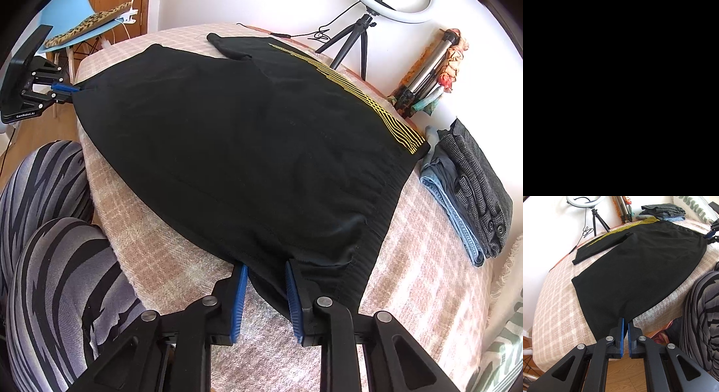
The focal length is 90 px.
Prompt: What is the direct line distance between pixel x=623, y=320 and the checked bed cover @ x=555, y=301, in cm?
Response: 23.8

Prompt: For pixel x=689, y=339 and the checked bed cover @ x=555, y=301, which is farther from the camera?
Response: checked bed cover @ x=555, y=301

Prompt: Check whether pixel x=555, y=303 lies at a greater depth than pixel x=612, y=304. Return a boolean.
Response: true

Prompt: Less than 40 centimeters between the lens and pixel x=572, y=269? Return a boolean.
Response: true

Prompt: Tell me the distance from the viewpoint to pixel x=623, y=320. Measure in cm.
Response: 11.0

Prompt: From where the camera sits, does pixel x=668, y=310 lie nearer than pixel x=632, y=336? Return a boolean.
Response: false

